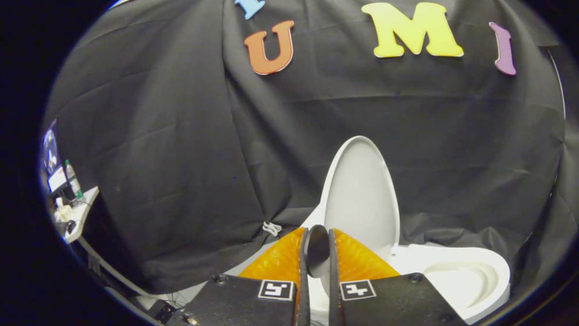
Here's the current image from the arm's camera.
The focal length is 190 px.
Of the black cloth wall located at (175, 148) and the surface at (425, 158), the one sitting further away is the black cloth wall located at (175, 148).
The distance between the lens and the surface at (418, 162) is 69.9 cm.
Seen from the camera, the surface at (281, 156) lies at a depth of 116.5 cm.
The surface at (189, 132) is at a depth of 90.5 cm.
